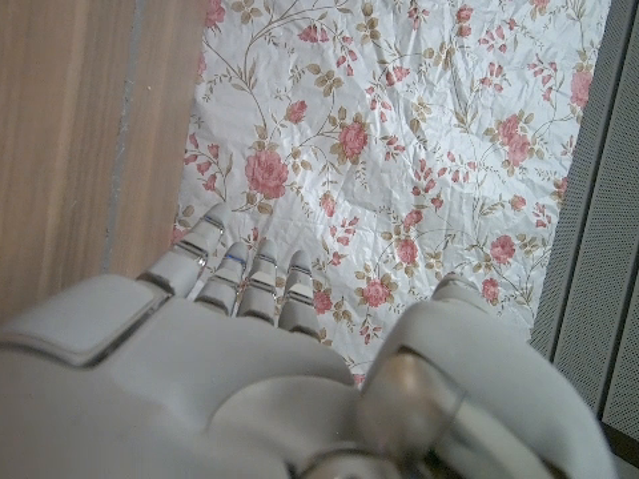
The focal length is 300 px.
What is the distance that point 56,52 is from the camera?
14.3 centimetres

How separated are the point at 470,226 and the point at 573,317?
997mm

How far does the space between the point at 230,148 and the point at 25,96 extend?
398 mm

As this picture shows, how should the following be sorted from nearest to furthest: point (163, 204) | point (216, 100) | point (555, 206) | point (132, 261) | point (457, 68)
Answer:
point (132, 261), point (163, 204), point (216, 100), point (457, 68), point (555, 206)

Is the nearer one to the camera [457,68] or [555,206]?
[457,68]

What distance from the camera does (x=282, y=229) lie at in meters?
0.550

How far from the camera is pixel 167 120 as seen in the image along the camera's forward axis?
356 millimetres

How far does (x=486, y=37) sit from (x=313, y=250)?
0.532m

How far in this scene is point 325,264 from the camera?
1.895ft

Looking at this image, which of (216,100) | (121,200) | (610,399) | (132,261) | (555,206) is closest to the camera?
(121,200)

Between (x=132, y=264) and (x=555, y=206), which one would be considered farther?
(x=555, y=206)

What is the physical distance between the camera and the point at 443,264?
666 millimetres

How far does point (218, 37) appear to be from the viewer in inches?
19.67

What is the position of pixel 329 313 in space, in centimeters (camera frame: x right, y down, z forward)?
(1.6, 13.7, 59.4)

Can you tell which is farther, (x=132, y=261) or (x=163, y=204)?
(x=163, y=204)

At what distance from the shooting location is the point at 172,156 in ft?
1.348

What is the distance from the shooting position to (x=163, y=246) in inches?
17.19

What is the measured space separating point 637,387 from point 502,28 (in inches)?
47.45

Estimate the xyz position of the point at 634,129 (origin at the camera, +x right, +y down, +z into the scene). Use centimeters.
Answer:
(115.3, -37.3, 126.8)

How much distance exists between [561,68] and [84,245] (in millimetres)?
920

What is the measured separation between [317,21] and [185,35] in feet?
0.871

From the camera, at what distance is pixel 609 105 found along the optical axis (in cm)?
134.9

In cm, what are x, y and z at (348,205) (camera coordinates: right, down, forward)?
(5.2, -6.1, 59.5)
